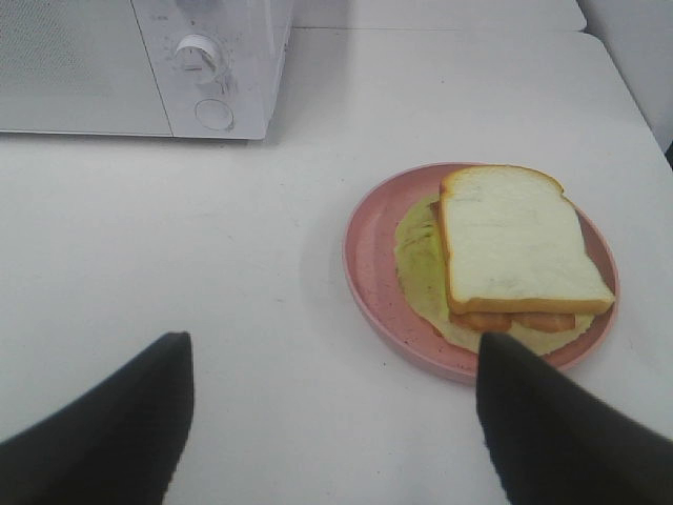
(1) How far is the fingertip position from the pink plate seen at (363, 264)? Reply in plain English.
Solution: The gap between the jaw tips and the pink plate seen at (363, 264) is about 32.0 cm.
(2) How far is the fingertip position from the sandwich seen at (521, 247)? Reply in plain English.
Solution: The gap between the jaw tips and the sandwich seen at (521, 247) is about 29.8 cm.
